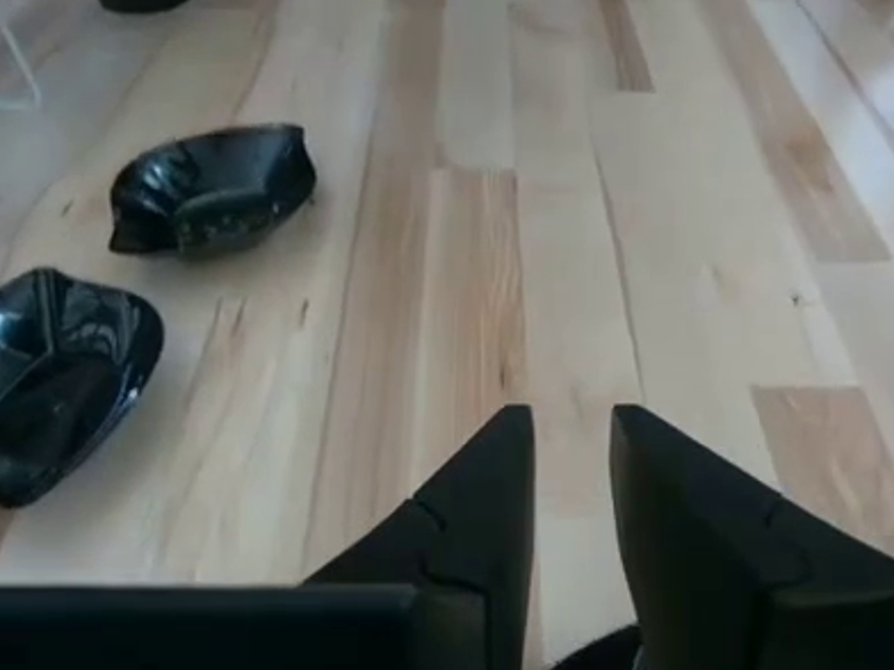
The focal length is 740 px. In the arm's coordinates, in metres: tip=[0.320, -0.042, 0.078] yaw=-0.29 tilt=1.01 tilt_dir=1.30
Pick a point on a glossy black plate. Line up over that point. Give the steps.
Glossy black plate: at (19, 388)
Going straight down, the gripper lands at: (561, 660)
Offset right in the picture ≈ -0.181 m
Offset up in the picture ≈ 0.081 m
Picture right, in the arm's axes = (cos(yaw), sin(yaw)) = (cos(-0.29), sin(-0.29)) = (0.958, -0.286)
Picture up, in the arm's axes = (-sin(yaw), cos(yaw)) = (0.286, 0.958)
Move = offset right × picture right + offset up × picture up = -0.181 × (0.958, -0.286) + 0.081 × (0.286, 0.958) = (-0.150, 0.129) m
Target = tip + move = (0.320, -0.042) + (-0.150, 0.129) = (0.170, 0.087) m
Distance to move = √((-0.150)² + 0.129²) = 0.198 m
Lined up before the move (within 0.02 m)? 0.198 ≥ 0.02, so no
